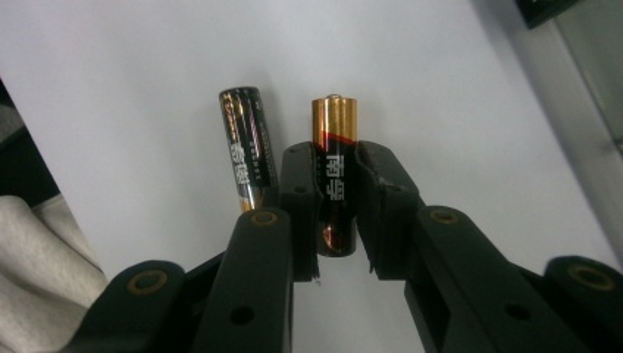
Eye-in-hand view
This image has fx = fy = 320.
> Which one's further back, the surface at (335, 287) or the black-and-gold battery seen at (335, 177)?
The surface at (335, 287).
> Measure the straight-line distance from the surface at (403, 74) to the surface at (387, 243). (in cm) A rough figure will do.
6 centimetres.
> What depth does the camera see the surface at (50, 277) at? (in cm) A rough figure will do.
21 centimetres.
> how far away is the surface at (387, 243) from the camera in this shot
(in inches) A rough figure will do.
3 inches.
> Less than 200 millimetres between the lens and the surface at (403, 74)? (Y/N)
Y.
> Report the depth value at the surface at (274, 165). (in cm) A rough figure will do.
11 centimetres.
